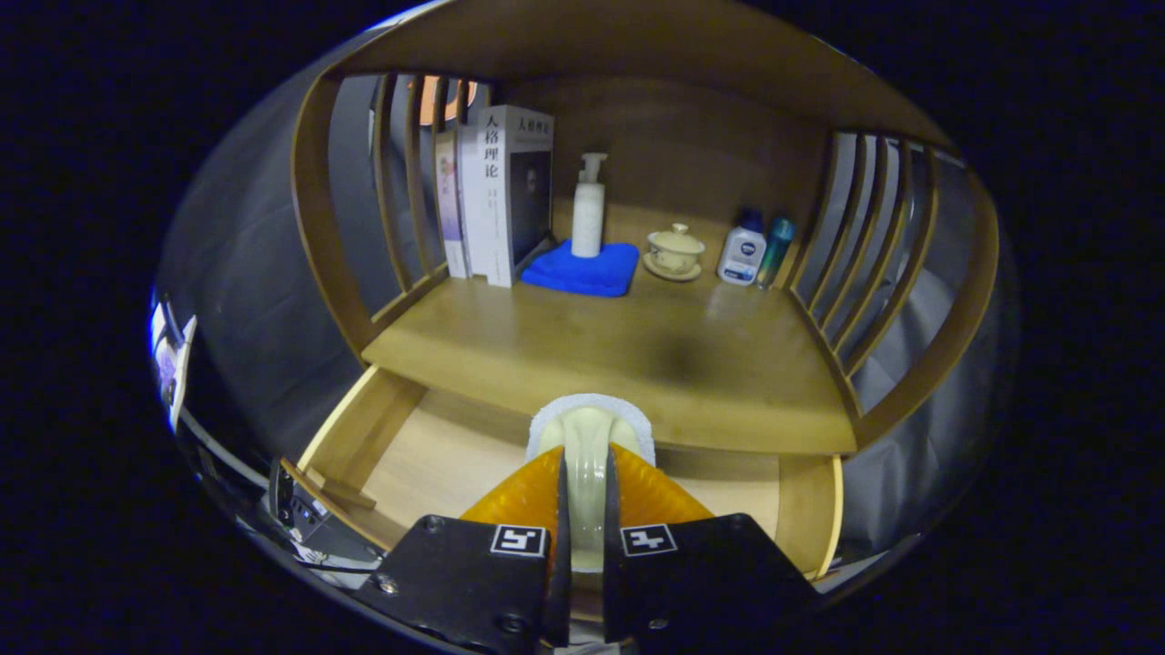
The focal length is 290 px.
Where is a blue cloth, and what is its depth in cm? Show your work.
Position in the image: (596, 276)
Opposite edges: (531, 264), (633, 271)
Size in pixels = √((633 - 531)² + (271 - 264)²) = 102 px
Real size ≈ 13.7 cm
Depth = focal length × real size / size in pixels = 290 × 13.7 / 102 = 39.0 cm
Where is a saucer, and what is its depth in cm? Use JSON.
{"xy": [689, 276], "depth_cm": 39.4}
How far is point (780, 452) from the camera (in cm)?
18.4
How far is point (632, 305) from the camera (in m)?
0.347
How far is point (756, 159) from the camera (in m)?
0.300
